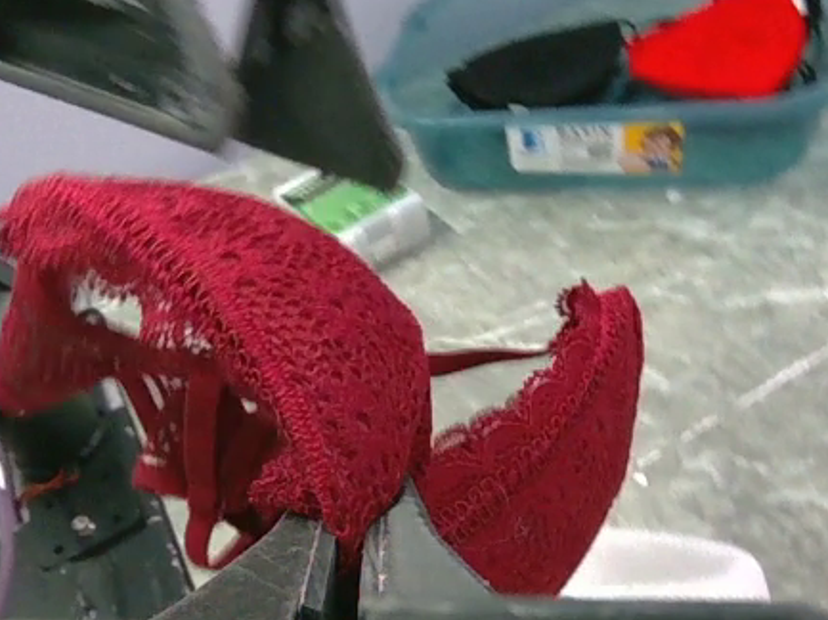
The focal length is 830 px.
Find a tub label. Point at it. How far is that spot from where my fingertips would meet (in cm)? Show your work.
Where the fingertips would meet: at (367, 487), depth: about 14.9 cm
Tub label: at (549, 148), depth: about 61.9 cm
Forward = object depth - fingertip depth = 61.9 - 14.9 = 47.0 cm
Right of the fingertips: about 11.8 cm
Down from the fingertips: about -19.4 cm
Straight-line distance = sqrt(forward^2 + right^2 + down^2) = sqrt(47.0^2 + 11.8^2 + (-19.4)^2) = 52.2 cm
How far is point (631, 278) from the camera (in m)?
0.583
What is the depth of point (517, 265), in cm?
61.8
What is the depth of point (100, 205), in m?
0.135
